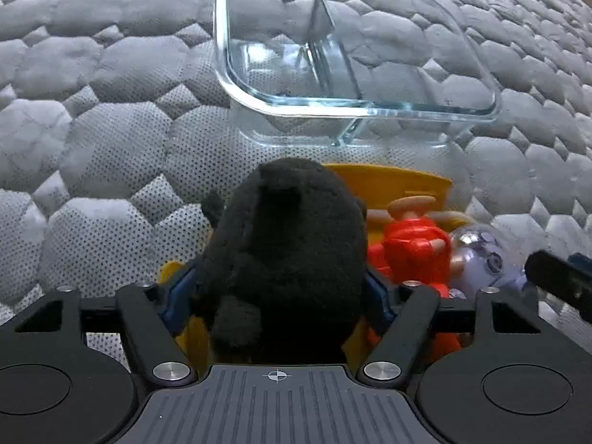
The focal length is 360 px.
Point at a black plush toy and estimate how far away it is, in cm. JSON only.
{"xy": [286, 238], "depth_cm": 11.3}
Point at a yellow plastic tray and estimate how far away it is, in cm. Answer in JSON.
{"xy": [391, 176], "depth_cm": 20.6}
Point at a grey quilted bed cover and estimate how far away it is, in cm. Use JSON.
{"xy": [37, 95], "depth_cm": 21.4}
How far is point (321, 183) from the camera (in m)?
0.123
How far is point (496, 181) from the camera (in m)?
0.244
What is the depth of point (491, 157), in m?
0.255
